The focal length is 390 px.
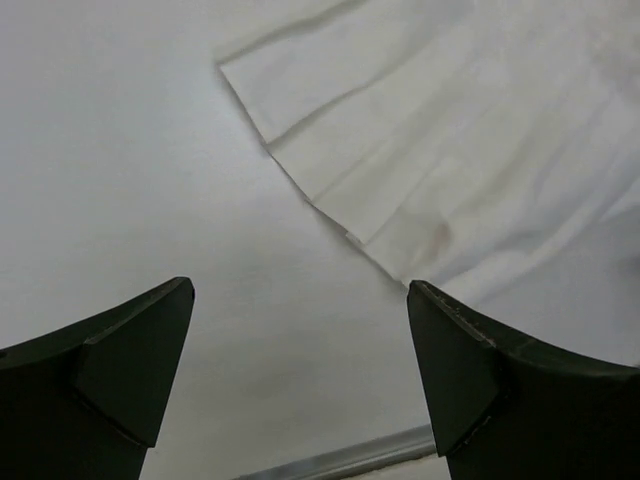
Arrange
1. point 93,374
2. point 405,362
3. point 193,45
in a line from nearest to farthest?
point 93,374, point 193,45, point 405,362

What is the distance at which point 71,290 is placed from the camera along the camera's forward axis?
1.123 ft

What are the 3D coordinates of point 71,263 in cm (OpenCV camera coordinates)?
(-21.1, 1.7, 34.1)

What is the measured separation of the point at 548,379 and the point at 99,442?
3.61 inches

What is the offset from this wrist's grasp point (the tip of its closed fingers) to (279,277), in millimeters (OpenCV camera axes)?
(-25, 14, 214)

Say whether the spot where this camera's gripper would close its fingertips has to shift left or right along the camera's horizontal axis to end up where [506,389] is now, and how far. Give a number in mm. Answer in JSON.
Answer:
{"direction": "right", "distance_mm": 42}

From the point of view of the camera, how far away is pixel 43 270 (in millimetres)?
338

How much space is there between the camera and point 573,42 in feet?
1.239

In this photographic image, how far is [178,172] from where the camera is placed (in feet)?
1.134

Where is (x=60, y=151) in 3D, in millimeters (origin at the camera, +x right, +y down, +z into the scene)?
(-216, -79, 333)

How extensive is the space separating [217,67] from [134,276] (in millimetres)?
198

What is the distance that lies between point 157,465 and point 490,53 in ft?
1.634

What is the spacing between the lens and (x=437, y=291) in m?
0.128

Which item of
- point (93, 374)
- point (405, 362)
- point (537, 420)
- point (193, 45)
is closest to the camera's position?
point (537, 420)

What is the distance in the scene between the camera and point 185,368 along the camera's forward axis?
0.359 metres

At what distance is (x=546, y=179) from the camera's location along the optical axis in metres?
0.385

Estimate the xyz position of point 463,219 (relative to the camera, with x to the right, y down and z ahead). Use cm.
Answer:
(14.6, -2.4, 37.9)

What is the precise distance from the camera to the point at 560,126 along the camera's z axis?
38.3 centimetres

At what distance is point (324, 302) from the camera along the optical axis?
1.213 feet

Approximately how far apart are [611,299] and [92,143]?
0.528 m

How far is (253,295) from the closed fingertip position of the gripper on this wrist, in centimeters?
22.0

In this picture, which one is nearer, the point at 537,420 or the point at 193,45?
the point at 537,420

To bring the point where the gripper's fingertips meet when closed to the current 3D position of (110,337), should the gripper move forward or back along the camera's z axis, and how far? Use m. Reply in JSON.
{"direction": "back", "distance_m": 0.058}

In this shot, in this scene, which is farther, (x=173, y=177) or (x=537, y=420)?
(x=173, y=177)

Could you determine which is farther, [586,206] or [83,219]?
[586,206]

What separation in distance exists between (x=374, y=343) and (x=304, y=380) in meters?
0.076

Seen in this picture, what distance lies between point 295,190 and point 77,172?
0.189 m
